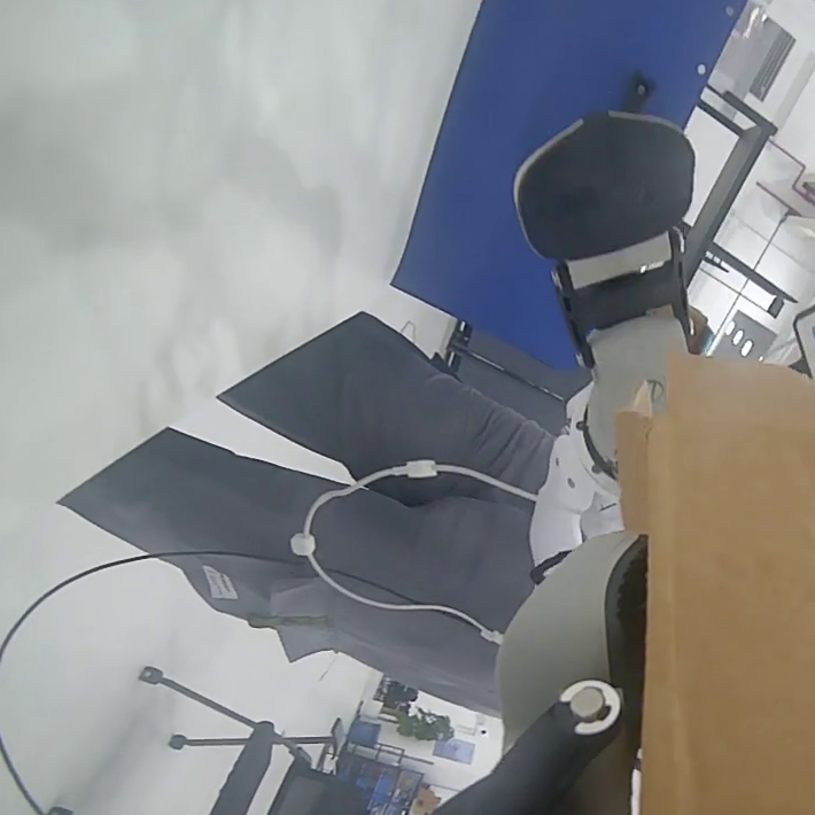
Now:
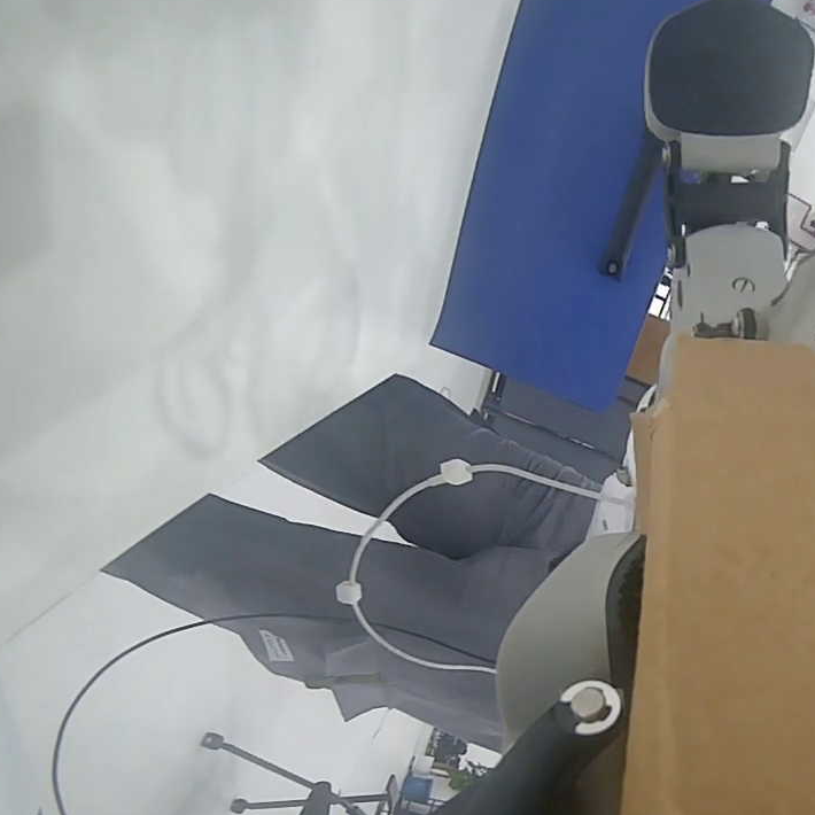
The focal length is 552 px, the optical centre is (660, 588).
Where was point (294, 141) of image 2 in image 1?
[257, 84]
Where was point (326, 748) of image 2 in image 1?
[269, 688]
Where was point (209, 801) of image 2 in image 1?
[147, 736]
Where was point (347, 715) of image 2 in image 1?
[292, 656]
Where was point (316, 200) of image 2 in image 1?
[276, 142]
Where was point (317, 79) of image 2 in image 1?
[284, 23]
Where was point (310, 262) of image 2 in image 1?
[268, 203]
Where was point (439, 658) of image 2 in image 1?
[389, 606]
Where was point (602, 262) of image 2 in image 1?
hidden
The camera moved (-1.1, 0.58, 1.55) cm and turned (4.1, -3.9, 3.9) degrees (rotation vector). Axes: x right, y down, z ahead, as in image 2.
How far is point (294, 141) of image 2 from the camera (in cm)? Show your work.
In image 1: (257, 84)
Lens distortion: too large to triangulate
Depth ≈ 20.3 cm
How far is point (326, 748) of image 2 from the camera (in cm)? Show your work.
In image 1: (269, 688)
Lens distortion: too large to triangulate
Depth ≈ 296.2 cm
